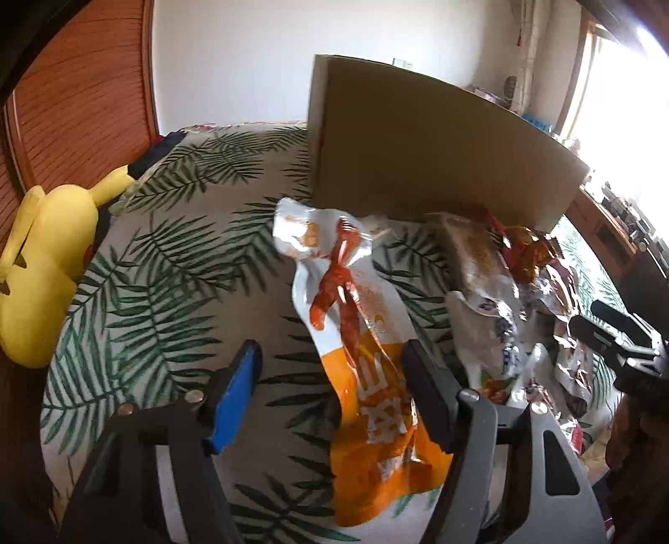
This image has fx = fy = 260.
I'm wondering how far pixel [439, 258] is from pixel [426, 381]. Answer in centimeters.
It comes to 12.8 cm.
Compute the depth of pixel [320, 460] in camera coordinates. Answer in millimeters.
Close to 93 mm.
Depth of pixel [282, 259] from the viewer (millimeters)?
Looks like 166 mm.
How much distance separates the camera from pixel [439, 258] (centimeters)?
Approximately 18.9 cm.
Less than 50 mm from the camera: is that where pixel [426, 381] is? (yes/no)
No
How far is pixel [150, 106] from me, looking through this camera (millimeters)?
684 mm.
